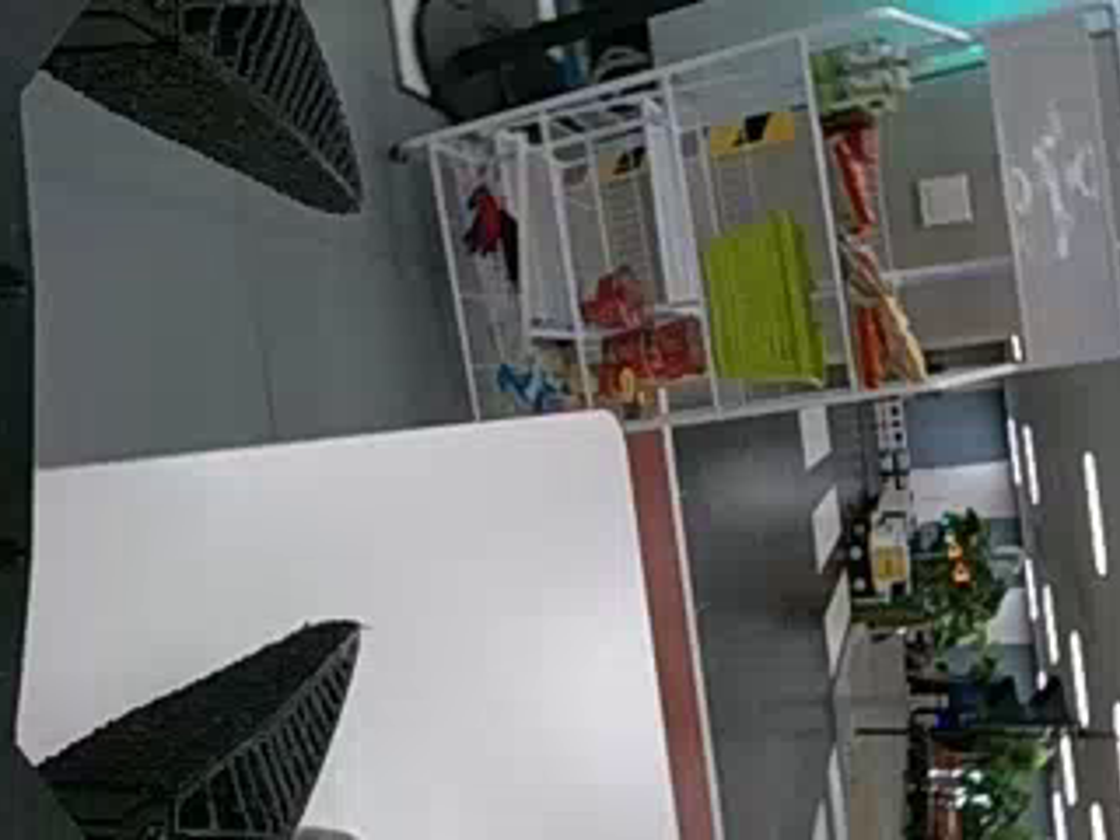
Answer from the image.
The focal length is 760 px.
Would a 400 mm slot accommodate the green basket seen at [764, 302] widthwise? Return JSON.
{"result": true}
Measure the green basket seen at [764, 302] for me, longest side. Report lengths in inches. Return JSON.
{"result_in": 12.7}
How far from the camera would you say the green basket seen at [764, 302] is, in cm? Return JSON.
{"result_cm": 152.2}
